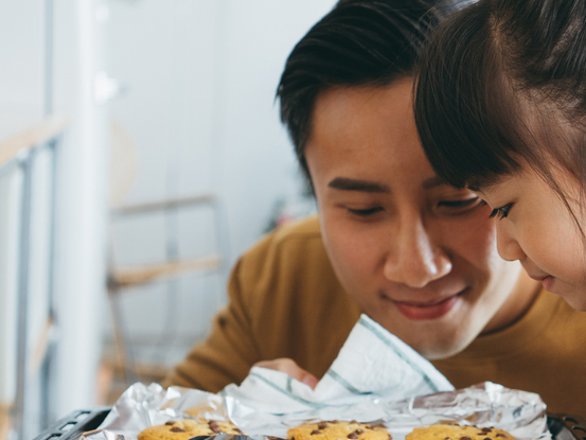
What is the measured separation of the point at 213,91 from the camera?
3895mm

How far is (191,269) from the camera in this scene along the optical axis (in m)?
3.23

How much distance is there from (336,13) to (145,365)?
2927 millimetres

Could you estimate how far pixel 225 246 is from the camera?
3.88 m

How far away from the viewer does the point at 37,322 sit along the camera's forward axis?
1790mm

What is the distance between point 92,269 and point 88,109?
388mm

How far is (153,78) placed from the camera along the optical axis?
390 cm

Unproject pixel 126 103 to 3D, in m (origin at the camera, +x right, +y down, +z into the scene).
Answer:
(-0.67, -0.47, 3.91)

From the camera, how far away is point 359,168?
900 mm

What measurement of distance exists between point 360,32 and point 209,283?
10.2ft

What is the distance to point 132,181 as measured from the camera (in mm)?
3626

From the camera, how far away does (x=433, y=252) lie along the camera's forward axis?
34.7 inches

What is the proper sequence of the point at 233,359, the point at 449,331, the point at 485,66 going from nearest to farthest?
the point at 485,66 < the point at 449,331 < the point at 233,359

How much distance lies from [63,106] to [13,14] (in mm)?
190

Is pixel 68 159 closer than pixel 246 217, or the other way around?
pixel 68 159

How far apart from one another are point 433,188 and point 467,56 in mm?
160

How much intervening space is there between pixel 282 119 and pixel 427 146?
31 cm

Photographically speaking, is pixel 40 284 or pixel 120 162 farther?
pixel 120 162

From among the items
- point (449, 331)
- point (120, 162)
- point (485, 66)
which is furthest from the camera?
point (120, 162)

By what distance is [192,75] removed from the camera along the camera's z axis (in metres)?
3.89

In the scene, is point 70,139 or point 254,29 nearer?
point 70,139

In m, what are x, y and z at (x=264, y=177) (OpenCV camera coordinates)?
(-0.12, -0.18, 3.93)

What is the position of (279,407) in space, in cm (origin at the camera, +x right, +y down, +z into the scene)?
(-1, 18, 87)
